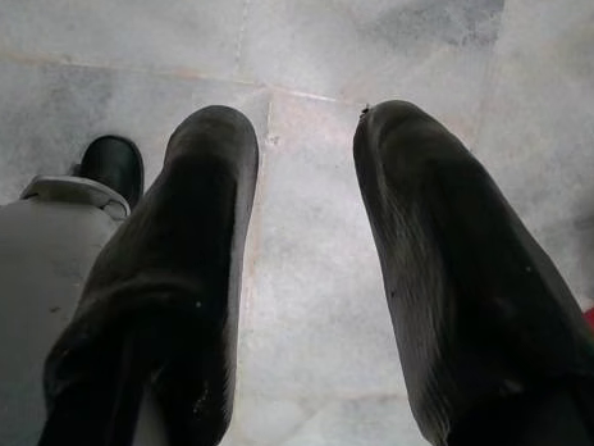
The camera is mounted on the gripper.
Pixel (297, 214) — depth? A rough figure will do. 65 cm
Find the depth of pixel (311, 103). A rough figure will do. 63 cm
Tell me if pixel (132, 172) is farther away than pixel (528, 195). No
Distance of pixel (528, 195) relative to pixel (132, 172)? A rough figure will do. 52 cm
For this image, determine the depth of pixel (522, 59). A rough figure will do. 67 cm
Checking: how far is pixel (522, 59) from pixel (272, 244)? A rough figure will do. 41 cm
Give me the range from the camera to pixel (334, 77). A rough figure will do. 62 cm
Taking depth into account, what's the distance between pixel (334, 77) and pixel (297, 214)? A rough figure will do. 18 cm
